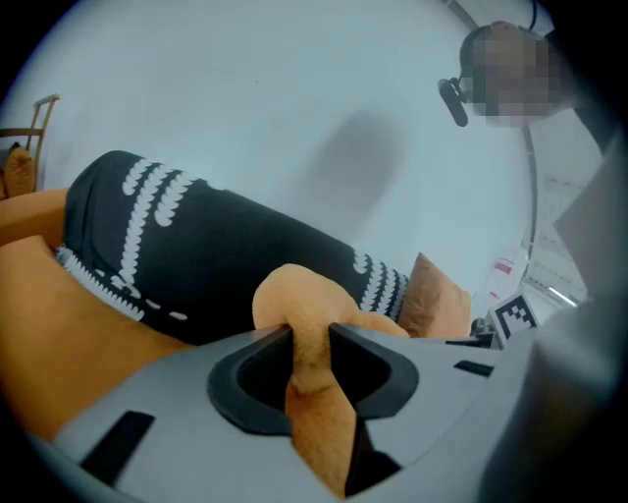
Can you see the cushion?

yes

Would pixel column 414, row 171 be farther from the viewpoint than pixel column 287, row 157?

yes

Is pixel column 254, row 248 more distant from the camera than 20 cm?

yes

